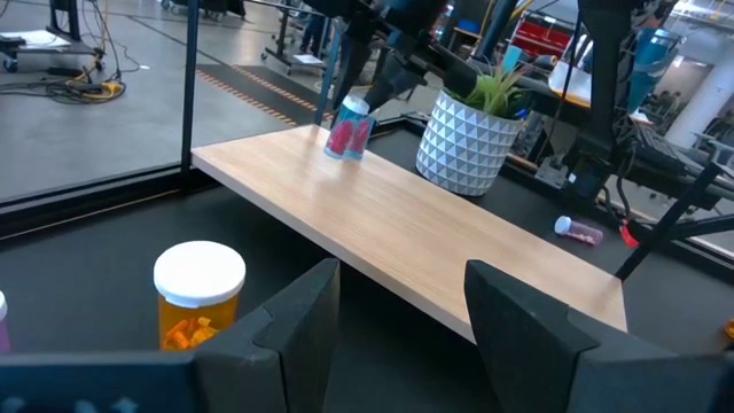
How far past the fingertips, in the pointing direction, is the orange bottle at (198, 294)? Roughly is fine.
About 6 centimetres.

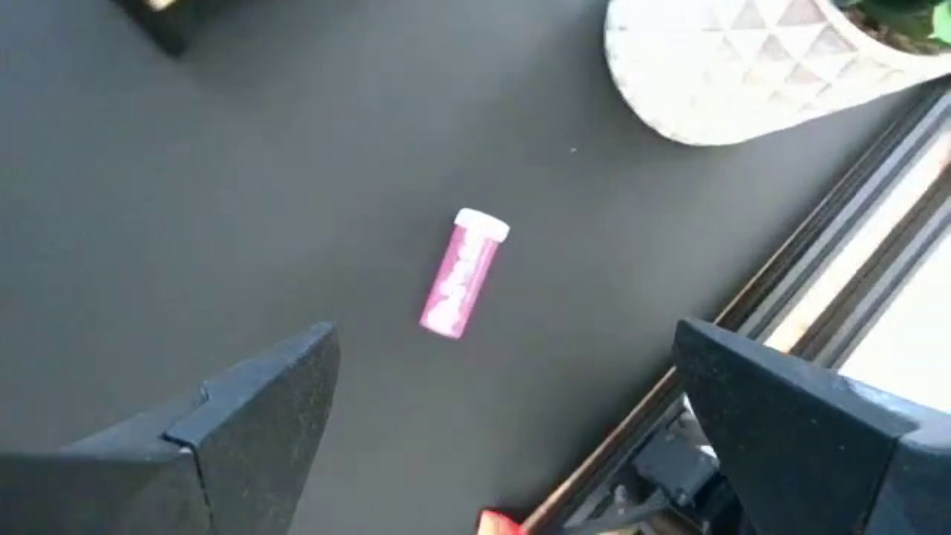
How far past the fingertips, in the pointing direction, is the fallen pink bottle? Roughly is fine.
About 14 centimetres.

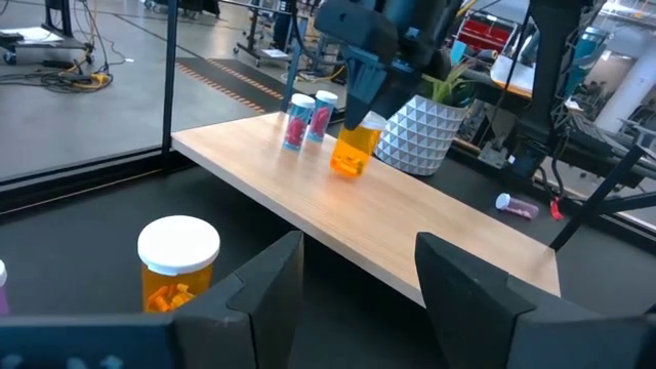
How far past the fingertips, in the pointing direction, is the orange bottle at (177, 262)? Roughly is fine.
About 6 centimetres.

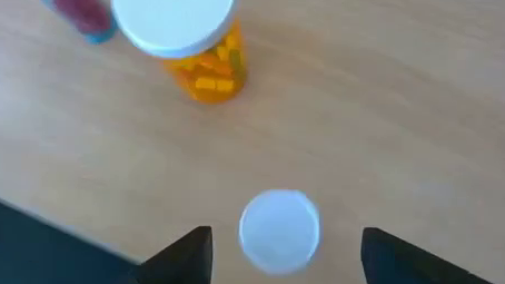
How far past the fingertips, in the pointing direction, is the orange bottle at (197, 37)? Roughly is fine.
About 4 centimetres.

